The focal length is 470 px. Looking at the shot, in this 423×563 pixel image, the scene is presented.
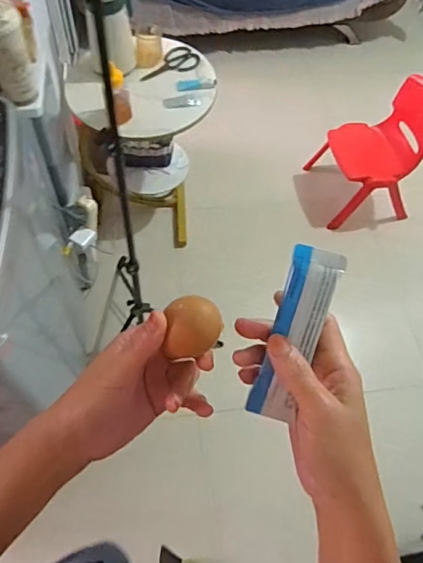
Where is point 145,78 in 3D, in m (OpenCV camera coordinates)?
(-0.197, -0.613, 1.343)

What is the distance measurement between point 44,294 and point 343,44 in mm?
2062

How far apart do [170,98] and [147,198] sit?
52.0cm

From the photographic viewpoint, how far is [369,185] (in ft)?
5.627

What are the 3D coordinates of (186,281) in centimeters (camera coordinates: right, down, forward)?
(-10.1, -1.5, 184.4)

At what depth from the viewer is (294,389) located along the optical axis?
1.064ft

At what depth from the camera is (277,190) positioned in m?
1.937

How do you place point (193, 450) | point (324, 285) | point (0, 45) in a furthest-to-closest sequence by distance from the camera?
point (193, 450) → point (0, 45) → point (324, 285)

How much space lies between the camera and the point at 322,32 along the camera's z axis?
234.3 cm

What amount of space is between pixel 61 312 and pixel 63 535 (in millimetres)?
594

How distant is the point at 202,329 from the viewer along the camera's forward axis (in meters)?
0.320

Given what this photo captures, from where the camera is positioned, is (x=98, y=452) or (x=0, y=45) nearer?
(x=98, y=452)

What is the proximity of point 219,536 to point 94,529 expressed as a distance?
33.2cm

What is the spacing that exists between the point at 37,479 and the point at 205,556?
1125 mm

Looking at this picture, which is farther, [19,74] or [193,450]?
[193,450]

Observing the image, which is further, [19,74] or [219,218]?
[219,218]

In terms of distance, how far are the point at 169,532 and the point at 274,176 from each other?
4.474ft

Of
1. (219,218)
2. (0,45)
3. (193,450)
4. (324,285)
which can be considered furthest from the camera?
(219,218)

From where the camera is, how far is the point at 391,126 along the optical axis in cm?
175.3

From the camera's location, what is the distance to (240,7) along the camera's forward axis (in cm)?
206.8

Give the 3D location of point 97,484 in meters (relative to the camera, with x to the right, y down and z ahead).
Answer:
(-0.306, 0.531, 1.286)

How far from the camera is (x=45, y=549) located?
1.202 meters

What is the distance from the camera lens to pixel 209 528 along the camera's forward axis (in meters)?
1.321
